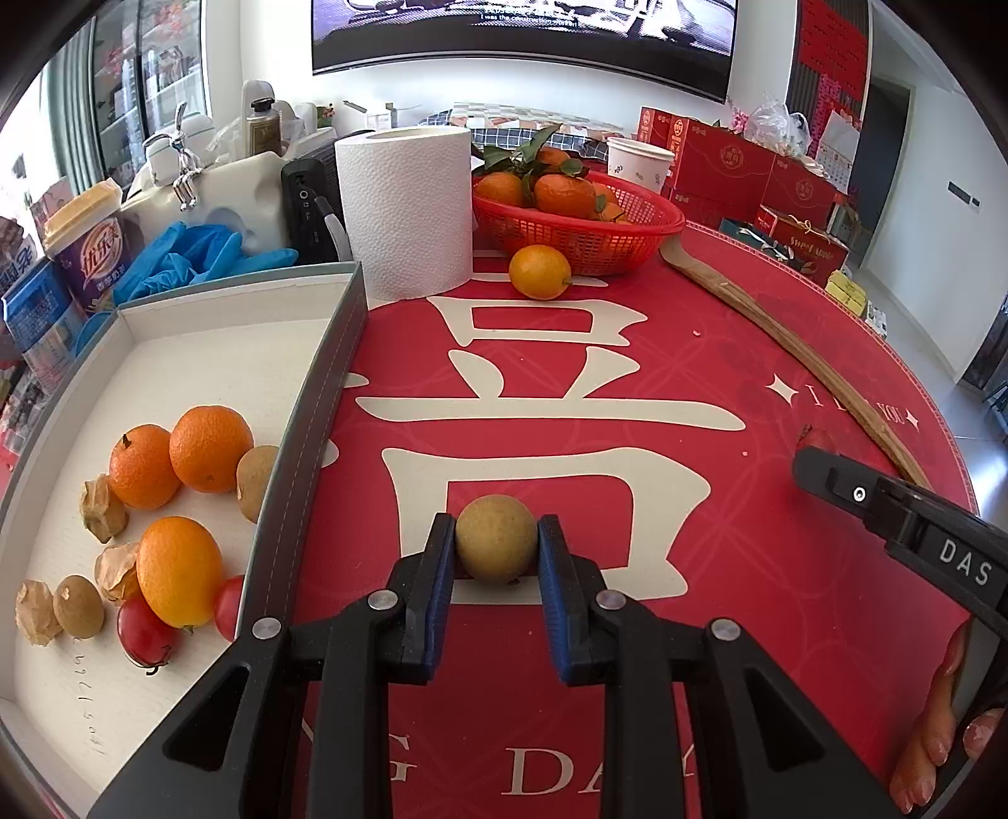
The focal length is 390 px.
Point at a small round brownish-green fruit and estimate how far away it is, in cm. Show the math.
Pixel: (495, 530)
Edges: (496, 494), (496, 583)
Size in the image = 583 - 494 = 89 px
True size ≈ 2.6 cm
Depth = focal length × true size / size in the image = 390 × 2.6 / 89 = 11.4 cm
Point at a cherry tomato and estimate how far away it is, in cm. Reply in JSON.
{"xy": [229, 598], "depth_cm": 8.7}
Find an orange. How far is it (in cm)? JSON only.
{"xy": [208, 445], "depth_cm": 10.9}
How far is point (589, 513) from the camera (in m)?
0.136
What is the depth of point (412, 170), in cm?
16.1
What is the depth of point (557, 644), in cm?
7.5
